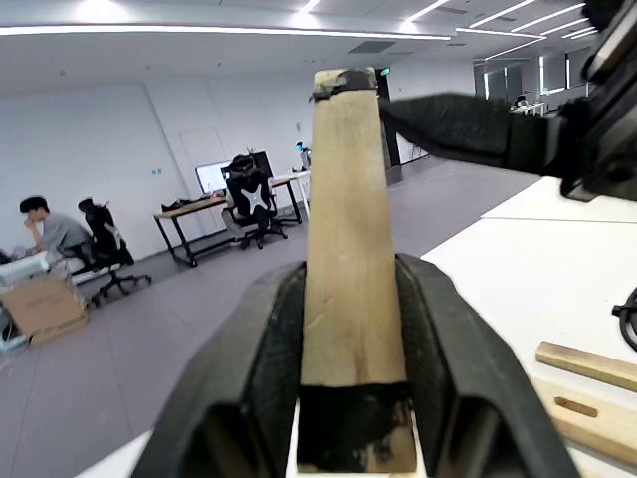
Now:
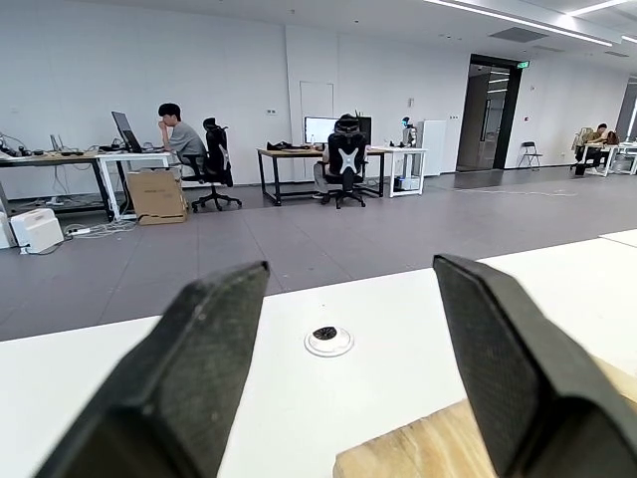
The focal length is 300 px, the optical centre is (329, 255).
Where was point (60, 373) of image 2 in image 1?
out of view
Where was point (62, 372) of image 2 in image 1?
out of view
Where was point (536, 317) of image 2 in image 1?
on the gripper
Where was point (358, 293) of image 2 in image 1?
hidden
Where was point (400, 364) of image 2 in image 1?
hidden
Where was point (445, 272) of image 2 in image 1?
on the gripper
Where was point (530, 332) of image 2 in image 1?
on the gripper
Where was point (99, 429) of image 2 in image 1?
on the gripper
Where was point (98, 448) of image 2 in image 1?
on the gripper
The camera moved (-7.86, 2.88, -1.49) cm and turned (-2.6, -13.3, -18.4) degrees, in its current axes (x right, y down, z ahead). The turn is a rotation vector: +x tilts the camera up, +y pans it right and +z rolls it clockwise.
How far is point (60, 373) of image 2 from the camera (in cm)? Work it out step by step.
Same point in image 1: out of view, so can't triangulate
Estimated depth ≈ 32.6 cm
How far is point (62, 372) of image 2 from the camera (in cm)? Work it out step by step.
Same point in image 1: out of view, so can't triangulate
Estimated depth ≈ 32.8 cm
